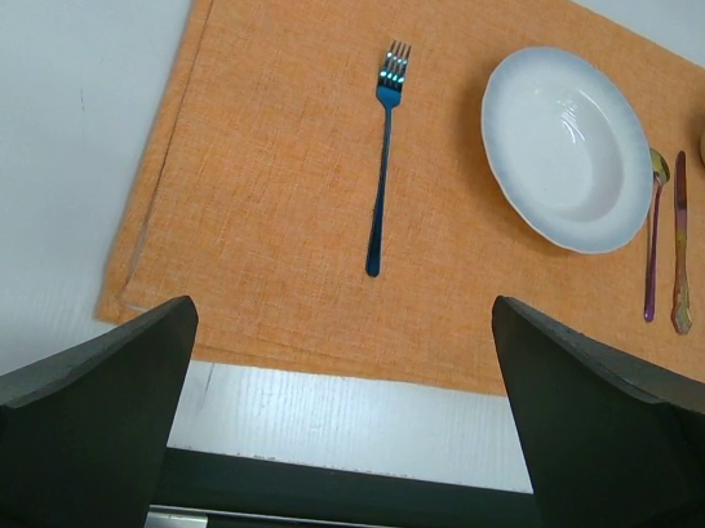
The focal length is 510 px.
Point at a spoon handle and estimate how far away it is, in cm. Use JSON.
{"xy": [656, 211], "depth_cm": 53.9}
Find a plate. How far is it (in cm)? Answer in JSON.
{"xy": [564, 140], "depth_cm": 50.7}
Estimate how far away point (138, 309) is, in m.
0.334
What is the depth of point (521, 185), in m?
0.453
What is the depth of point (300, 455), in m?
0.356
